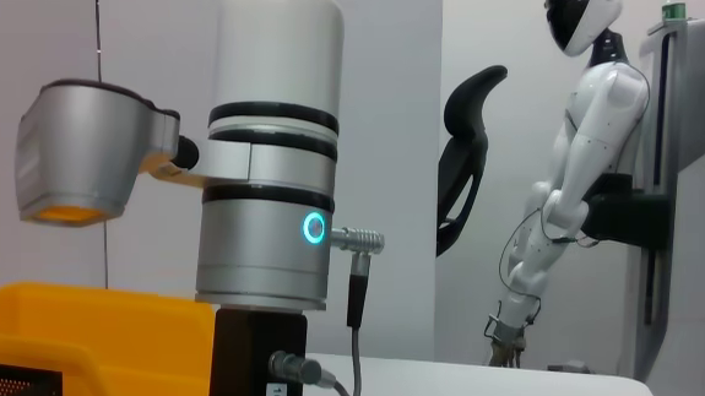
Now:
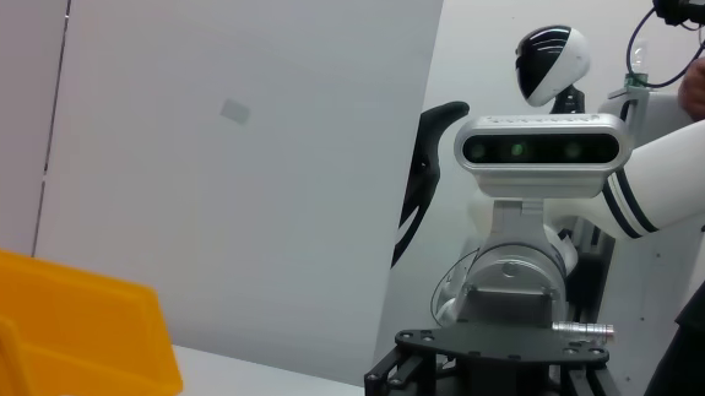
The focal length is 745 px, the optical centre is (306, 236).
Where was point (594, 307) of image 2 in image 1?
[666, 247]
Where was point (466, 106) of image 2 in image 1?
[503, 68]
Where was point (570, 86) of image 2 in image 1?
[606, 30]
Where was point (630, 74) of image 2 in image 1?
[666, 6]
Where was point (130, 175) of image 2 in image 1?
[180, 199]
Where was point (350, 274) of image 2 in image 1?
[398, 256]
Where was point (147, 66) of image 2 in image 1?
[178, 96]
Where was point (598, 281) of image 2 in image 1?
[667, 220]
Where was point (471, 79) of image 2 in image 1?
[505, 40]
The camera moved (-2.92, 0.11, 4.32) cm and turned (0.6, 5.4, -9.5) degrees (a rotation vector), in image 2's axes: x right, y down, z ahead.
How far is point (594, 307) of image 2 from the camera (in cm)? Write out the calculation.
Same point in image 1: (666, 247)
Lens distortion: small
Without the rotation = (666, 247) rotated by (-0.6, -5.4, 9.5) degrees = (576, 306)
Disparity in x = 576 - 594 = -18 px
Pixels from centre = 576 - 306 = 270 px
Depth = (focal length * move right - pixels from centre * move ahead) / disparity = (745 * (-2.92) - 270 * 4.32) / (-18) = (-2175.4 - 1166.4) / (-18) = -3341.8 / (-18) = 185.7 cm
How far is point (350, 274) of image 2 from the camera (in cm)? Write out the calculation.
Same point in image 1: (398, 256)
Lens distortion: small
Without the rotation = (398, 256) rotated by (-0.6, -5.4, 9.5) degrees = (323, 273)
Disparity in x = 323 - 350 = -27 px
Pixels from centre = 323 - 306 = 17 px
Depth = (focal length * move right - pixels from centre * move ahead) / disparity = (745 * (-2.92) - 17 * 4.32) / (-27) = (-2175.4 - 73.44) / (-27) = -2248.84 / (-27) = 83.3 cm
